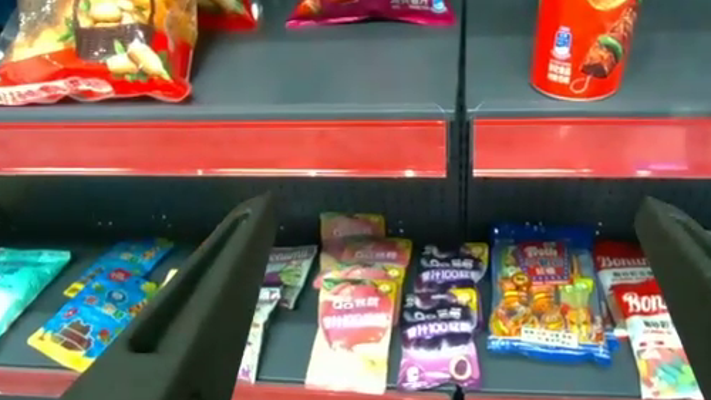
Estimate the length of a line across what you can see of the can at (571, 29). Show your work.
Real span ≈ 6.3 cm
Edges: (537, 25), (631, 37)
Span in pixels = √((631 - 537)² + (37 - 25)²) = 95 px
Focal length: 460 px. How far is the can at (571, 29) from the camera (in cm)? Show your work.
Depth = focal length · real span / span in pixels = 460 · 6.3 / 95 = 30.5 cm
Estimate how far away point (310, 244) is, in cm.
84.5
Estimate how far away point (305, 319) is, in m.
0.70
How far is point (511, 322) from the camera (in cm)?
64.1
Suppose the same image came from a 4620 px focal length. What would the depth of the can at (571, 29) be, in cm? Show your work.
Depth = focal length · real span / span in pixels = 4620 · 6.3 / 95 = 306.4 cm
